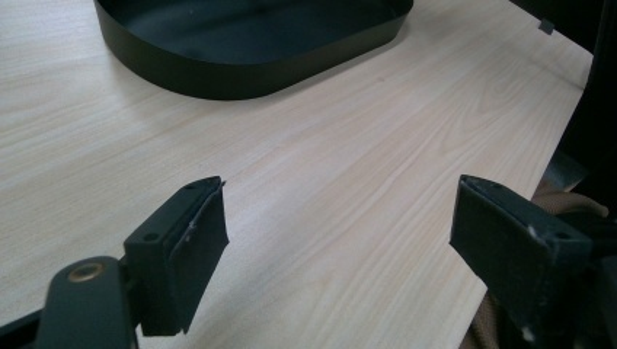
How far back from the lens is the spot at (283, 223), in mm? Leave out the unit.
171

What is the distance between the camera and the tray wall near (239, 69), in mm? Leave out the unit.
190

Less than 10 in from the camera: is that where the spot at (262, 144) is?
yep

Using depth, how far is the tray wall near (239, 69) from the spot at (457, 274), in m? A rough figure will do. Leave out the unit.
0.18

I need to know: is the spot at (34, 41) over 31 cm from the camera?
nope

